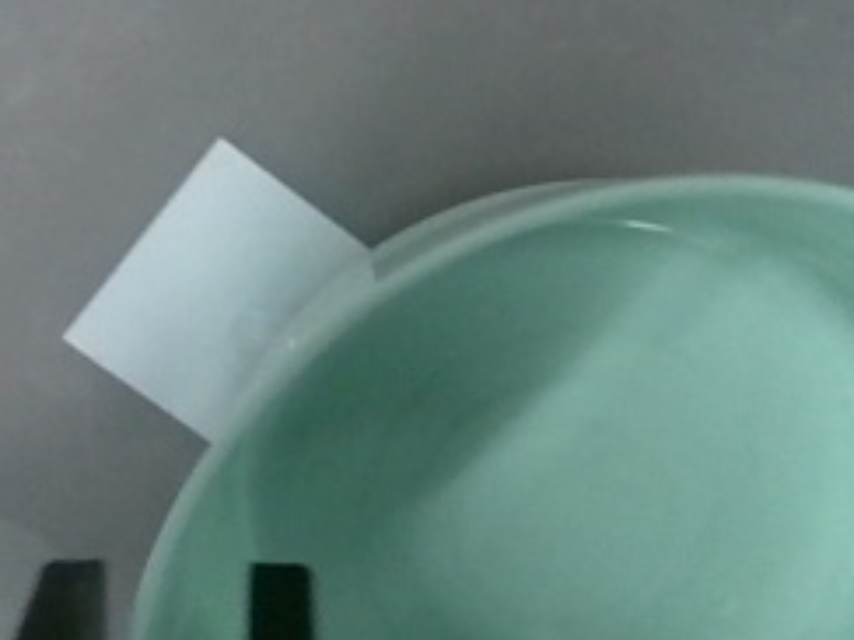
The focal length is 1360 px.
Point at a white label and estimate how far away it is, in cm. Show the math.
Position in the image: (208, 281)
Opposite edges: (138, 394), (295, 192)
Size in pixels = sqrt((295 - 138)^2 + (394 - 192)^2) = 256 px
Actual size ≈ 3.5 cm
Distance from the camera = focal length * actual size / size in pixels = 1360 * 3.5 / 256 = 18.6 cm
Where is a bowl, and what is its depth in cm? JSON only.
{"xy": [701, 571], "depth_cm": 19.6}
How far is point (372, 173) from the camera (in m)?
0.18
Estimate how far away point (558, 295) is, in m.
0.18
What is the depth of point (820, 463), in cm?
19.1
